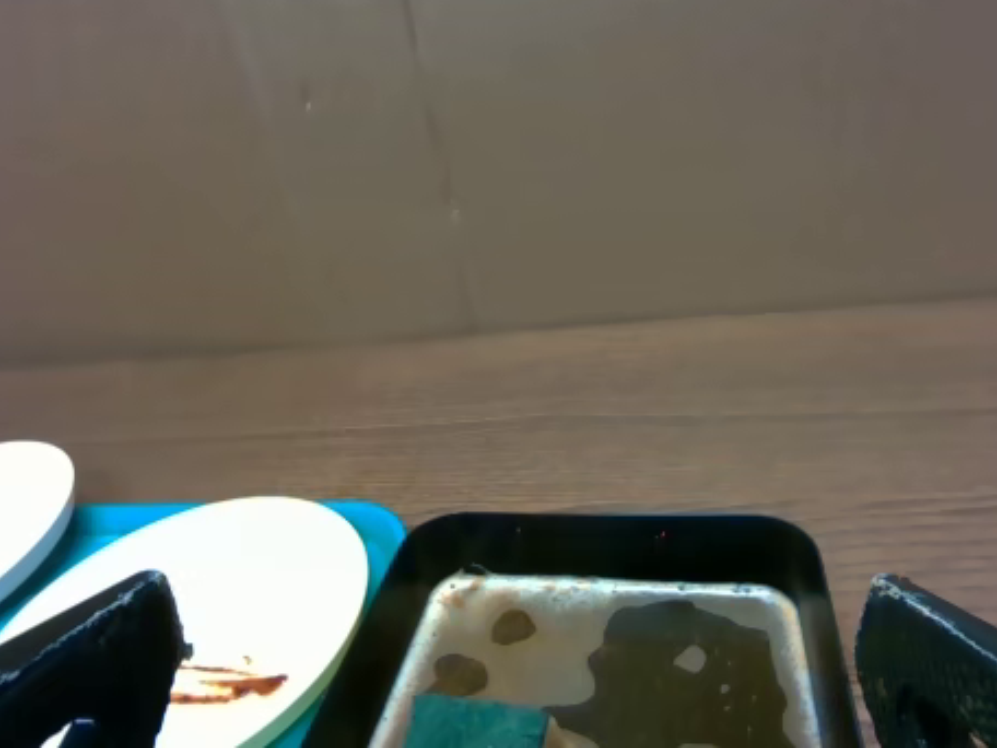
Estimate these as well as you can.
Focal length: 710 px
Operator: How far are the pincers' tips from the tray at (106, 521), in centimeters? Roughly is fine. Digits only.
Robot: 44
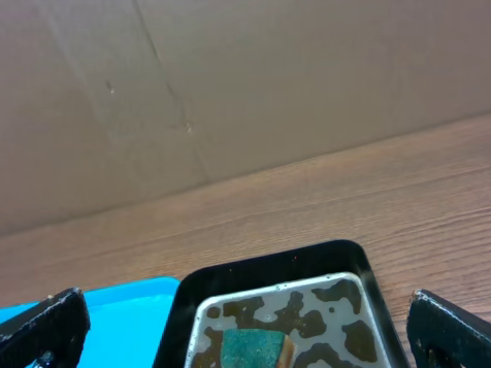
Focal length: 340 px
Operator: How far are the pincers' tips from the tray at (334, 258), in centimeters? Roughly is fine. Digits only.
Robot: 25
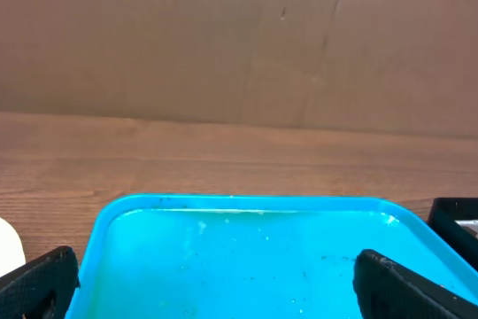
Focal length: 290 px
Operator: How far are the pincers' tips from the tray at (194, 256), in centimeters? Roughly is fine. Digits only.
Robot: 22
